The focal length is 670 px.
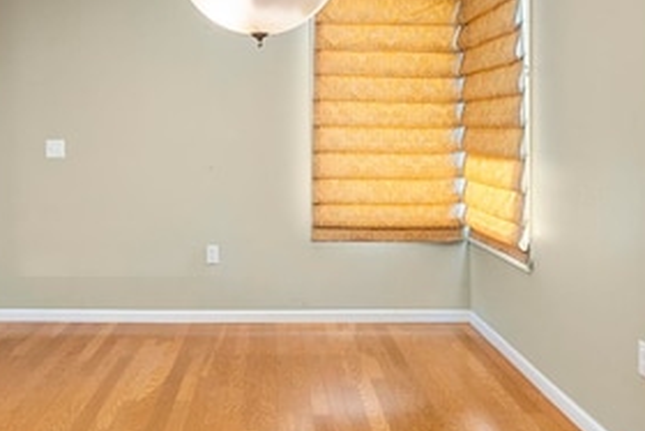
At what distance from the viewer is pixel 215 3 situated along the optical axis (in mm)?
2079

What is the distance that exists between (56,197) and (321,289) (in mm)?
1771

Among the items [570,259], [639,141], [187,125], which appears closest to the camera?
[639,141]

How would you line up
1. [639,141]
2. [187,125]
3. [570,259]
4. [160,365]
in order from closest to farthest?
[639,141]
[570,259]
[160,365]
[187,125]

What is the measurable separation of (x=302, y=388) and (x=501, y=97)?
177cm

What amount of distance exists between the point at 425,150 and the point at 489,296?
3.07ft

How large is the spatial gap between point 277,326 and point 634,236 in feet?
7.67

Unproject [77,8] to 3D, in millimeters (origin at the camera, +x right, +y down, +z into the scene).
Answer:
(-1551, -1309, 3986)

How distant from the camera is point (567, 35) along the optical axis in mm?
2877

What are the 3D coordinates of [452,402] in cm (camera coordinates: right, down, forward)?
(55, 80, 312)

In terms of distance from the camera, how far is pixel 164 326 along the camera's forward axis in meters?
4.19

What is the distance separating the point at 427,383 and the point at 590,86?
1.55m

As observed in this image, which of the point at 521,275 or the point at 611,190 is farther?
the point at 521,275

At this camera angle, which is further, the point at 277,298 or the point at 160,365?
the point at 277,298

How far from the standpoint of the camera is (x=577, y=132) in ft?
9.39

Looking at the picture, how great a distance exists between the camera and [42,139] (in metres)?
4.08

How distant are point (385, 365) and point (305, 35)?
6.56 ft

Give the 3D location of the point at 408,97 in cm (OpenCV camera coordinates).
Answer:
(52, -75, 417)

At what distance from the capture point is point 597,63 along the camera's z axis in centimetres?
264

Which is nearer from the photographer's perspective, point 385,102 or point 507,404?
point 507,404

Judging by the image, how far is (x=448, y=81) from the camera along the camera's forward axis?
4.19 m

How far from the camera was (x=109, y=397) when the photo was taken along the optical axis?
120 inches

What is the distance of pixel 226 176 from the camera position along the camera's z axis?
419cm
